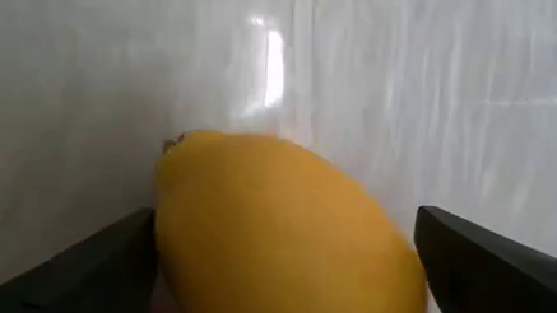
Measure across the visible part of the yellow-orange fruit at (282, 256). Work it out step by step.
Physical span: about 5.8 cm
Edges: (159, 256), (417, 256)
Apparent span = 417 - 159 = 258 px
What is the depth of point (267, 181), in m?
0.085
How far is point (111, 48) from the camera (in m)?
0.120
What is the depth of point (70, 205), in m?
0.121
